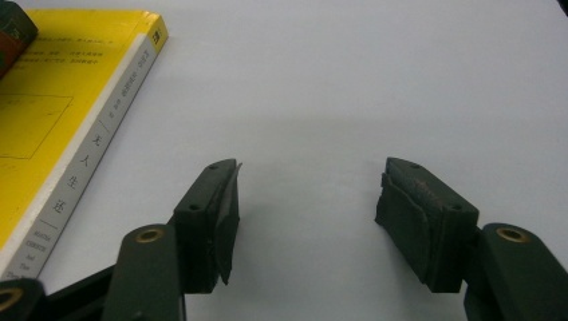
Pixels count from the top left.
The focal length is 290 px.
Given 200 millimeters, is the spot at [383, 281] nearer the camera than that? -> yes
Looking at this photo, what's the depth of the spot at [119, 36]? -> 153 millimeters
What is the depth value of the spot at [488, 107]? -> 128 millimeters
